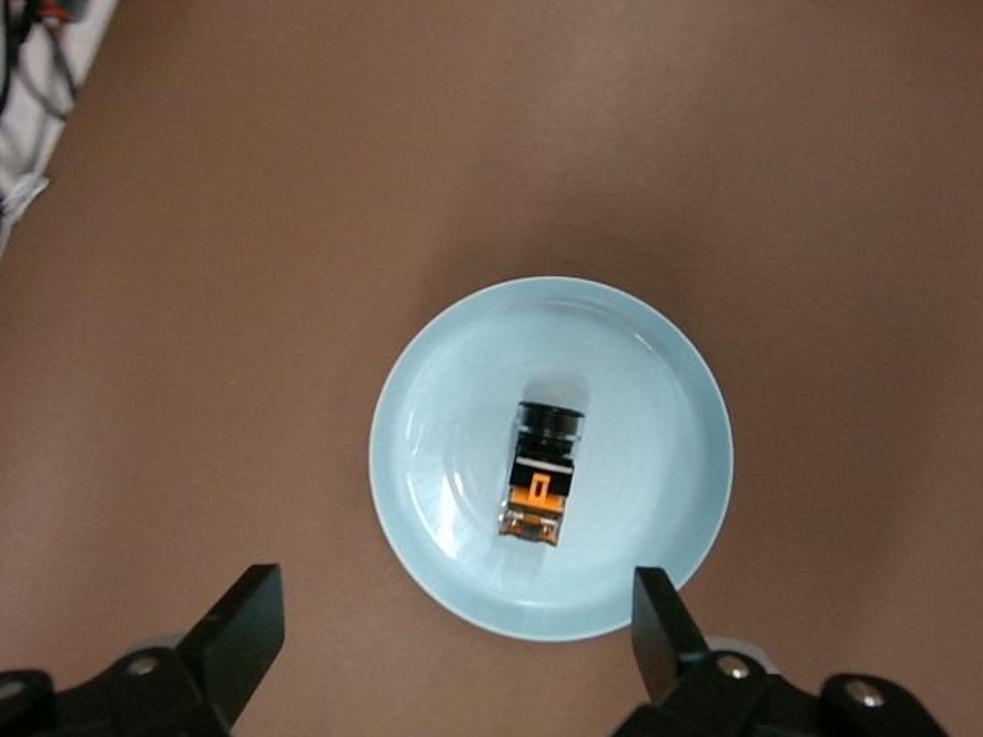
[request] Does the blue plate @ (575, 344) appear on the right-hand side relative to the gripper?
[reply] Yep
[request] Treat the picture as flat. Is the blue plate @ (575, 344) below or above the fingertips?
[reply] Above
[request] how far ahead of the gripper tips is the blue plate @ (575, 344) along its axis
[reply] 15.7 centimeters
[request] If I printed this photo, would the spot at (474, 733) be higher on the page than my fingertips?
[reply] Nope
